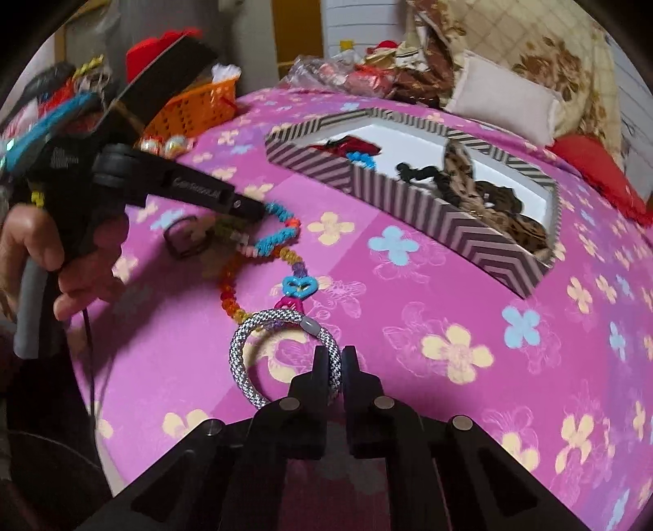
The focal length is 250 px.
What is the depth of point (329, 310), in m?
0.153
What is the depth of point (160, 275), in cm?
18.1
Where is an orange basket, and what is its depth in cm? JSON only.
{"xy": [198, 109], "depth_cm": 41.6}
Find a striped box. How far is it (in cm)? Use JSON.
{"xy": [468, 237], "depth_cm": 15.9}
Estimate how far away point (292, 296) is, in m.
0.157
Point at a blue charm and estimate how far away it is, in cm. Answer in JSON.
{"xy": [300, 288], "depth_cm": 16.1}
